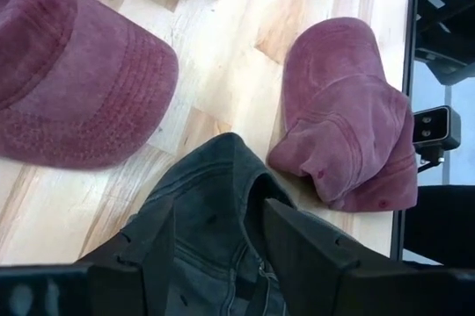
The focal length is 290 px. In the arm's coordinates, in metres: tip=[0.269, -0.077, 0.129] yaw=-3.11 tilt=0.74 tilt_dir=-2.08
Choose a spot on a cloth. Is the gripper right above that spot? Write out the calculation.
Cloth: pixel (218, 183)
Going straight down, the gripper lands at: (140, 224)
Error right in the picture ≈ 0.052 m
Error up in the picture ≈ 0.030 m
Picture right, in the arm's axes = (cos(yaw), sin(yaw)) = (cos(-3.11), sin(-3.11)) = (-1.000, -0.032)
Picture up, in the arm's axes = (-sin(yaw), cos(yaw)) = (0.032, -1.000)
Move = error right × picture right + error up × picture up = 0.052 × (-1.000, -0.032) + 0.030 × (0.032, -1.000) = (-0.051, -0.032) m
New position = tip + move = (0.269, -0.077) + (-0.051, -0.032) = (0.218, -0.109) m
Length of the move = √((-0.051)² + (-0.032)²) = 0.060 m
Lined up (within 0.02 m)? 0.060 ≥ 0.02, so no
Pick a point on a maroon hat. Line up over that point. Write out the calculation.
Maroon hat: pixel (346, 146)
Going straight down, the gripper lands at: (140, 224)
Error right in the picture ≈ 0.144 m
Error up in the picture ≈ 0.060 m
Picture right, in the arm's axes = (cos(yaw), sin(yaw)) = (cos(-3.11), sin(-3.11)) = (-1.000, -0.032)
Picture up, in the arm's axes = (-sin(yaw), cos(yaw)) = (0.032, -1.000)
Move = error right × picture right + error up × picture up = 0.144 × (-1.000, -0.032) + 0.060 × (0.032, -1.000) = (-0.142, -0.065) m
New position = tip + move = (0.269, -0.077) + (-0.142, -0.065) = (0.127, -0.142) m
Length of the move = √((-0.142)² + (-0.065)²) = 0.156 m
Already lined up (within 0.02 m)? 0.156 ≥ 0.02, so no
